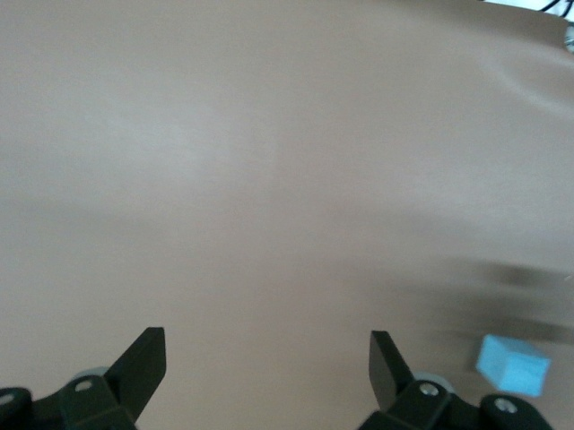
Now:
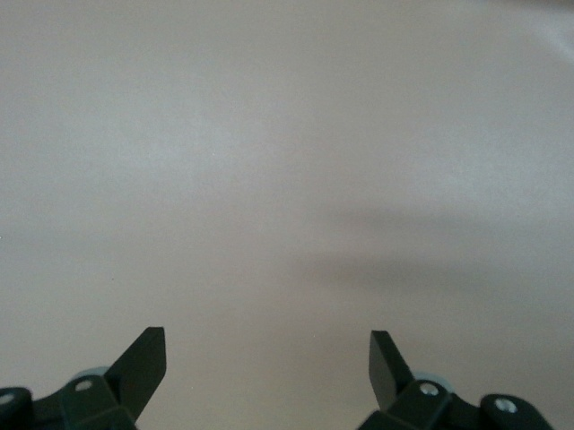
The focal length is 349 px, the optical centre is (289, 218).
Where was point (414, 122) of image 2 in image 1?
[340, 139]
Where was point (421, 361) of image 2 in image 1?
[332, 390]
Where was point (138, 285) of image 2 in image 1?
[44, 284]
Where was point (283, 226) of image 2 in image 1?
[196, 236]
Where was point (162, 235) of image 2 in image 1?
[72, 234]
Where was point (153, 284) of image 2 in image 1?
[60, 284]
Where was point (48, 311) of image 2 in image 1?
out of view
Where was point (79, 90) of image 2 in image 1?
out of view
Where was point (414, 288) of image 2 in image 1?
[329, 313]
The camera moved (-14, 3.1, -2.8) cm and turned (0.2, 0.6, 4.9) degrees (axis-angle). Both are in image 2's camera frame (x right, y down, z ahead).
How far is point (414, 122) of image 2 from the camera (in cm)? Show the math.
Same point in image 1: (340, 139)
Lens distortion: small
With the camera's turn undone = (340, 139) rotated by (-0.2, -0.6, -4.9) degrees = (329, 136)
Parallax in x = 329 − 414 = -85 px
Pixels from centre = 329 − 289 = 40 px
Depth = (focal length × move right − pixels from centre × move ahead) ÷ parallax = (349 × (-14) − 40 × (-2.8)) ÷ (-85) = (-4886 − (-112)) ÷ (-85) = -4774 ÷ (-85) = 56.2 cm
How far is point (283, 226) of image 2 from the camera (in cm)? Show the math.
Same point in image 1: (196, 236)
Lens distortion: small
With the camera's turn undone = (196, 236) rotated by (-0.2, -0.6, -4.9) degrees = (194, 245)
Parallax in x = 194 − 283 = -89 px
Pixels from centre = 194 − 289 = -95 px
Depth = (focal length × move right − pixels from centre × move ahead) ÷ parallax = (349 × (-14) − (-95) × (-2.8)) ÷ (-89) = (-4886 − 266) ÷ (-89) = -5152 ÷ (-89) = 57.9 cm
